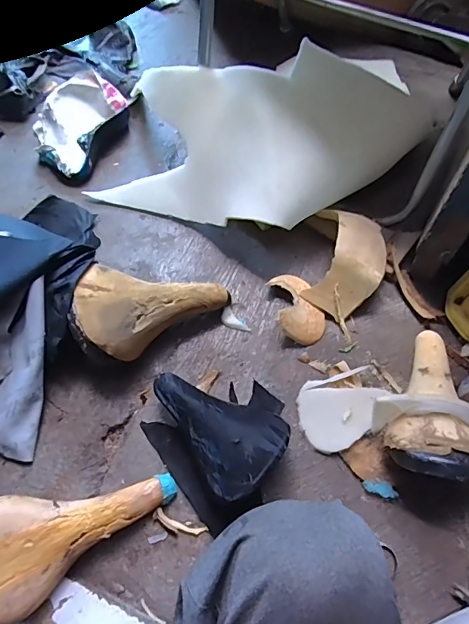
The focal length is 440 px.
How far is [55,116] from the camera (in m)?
0.86

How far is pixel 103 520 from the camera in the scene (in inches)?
21.49

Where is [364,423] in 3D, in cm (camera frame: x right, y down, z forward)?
(18.3, 15.7, 61.3)

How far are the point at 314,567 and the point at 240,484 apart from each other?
275 millimetres

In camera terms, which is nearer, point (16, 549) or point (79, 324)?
point (16, 549)

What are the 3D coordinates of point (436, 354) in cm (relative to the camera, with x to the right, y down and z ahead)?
(29.5, 6.3, 63.9)

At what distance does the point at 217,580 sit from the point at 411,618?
382mm

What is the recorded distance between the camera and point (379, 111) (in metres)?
0.72

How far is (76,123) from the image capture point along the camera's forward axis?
0.87 meters

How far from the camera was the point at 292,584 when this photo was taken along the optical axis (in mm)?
263

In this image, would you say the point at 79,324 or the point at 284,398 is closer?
the point at 79,324

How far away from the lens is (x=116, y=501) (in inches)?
21.95

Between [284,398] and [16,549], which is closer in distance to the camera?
[16,549]

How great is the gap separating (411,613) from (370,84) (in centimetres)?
74.8

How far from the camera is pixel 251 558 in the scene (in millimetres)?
287

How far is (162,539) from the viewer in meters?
0.57

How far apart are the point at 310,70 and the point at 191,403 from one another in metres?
0.53

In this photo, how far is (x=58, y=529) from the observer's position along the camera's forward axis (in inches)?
20.60

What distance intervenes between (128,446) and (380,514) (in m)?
0.36

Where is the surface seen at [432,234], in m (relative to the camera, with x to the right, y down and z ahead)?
(0.294, -0.115, 0.648)

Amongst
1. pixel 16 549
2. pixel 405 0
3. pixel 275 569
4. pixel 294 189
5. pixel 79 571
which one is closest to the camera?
pixel 275 569

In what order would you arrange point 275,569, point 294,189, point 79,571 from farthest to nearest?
point 294,189 → point 79,571 → point 275,569

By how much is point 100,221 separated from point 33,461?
0.41m
